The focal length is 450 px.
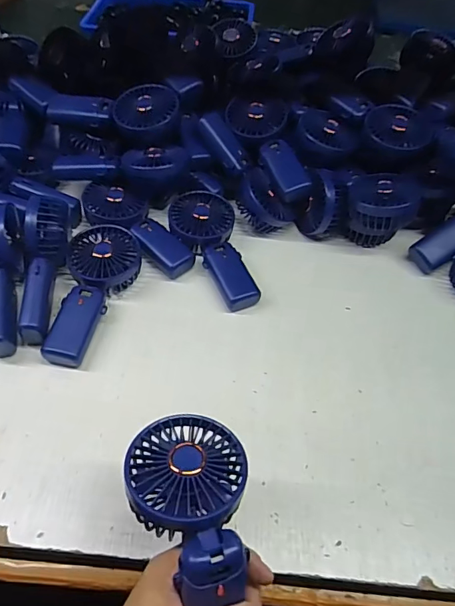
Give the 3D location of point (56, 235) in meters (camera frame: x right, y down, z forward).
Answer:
(-0.207, -0.082, 0.545)

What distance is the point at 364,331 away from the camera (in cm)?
55.5

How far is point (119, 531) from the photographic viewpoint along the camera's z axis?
1.291ft

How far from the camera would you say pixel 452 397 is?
49.7cm

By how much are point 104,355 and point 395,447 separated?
1.068ft

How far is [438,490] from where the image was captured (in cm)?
43.6

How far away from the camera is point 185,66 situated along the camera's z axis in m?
0.731

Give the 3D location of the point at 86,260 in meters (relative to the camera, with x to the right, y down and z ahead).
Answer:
(-0.170, -0.052, 0.542)

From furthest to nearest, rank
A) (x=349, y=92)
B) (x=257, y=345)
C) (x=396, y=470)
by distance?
(x=349, y=92) > (x=257, y=345) > (x=396, y=470)

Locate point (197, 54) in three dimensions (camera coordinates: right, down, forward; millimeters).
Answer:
(-48, -399, 724)

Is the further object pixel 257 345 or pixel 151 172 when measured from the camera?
pixel 151 172

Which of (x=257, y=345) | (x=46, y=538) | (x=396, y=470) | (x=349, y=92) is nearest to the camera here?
(x=46, y=538)

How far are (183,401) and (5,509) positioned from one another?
0.607 ft

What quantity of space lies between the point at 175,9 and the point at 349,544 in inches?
48.88

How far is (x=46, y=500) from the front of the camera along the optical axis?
1.337 feet

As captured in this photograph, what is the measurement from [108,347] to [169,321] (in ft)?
0.247

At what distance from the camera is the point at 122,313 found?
0.543 metres

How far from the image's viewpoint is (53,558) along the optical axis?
0.384 metres

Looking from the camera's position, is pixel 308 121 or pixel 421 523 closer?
pixel 421 523

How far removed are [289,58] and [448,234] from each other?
399mm

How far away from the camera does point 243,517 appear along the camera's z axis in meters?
0.410

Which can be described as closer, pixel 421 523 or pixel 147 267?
pixel 421 523

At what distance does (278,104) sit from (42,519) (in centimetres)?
59.3
